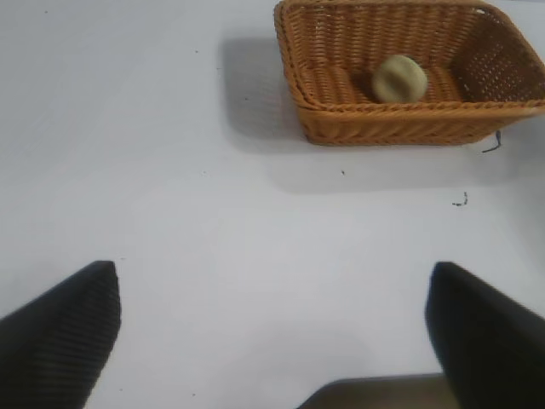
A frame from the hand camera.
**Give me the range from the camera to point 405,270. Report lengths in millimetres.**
382 millimetres.

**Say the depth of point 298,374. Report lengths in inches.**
12.7 inches.

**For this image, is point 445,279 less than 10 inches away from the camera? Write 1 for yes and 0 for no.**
1

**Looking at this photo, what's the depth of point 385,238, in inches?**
15.7 inches.

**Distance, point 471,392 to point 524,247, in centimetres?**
35.9 centimetres.

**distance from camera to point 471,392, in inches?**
4.0 inches.

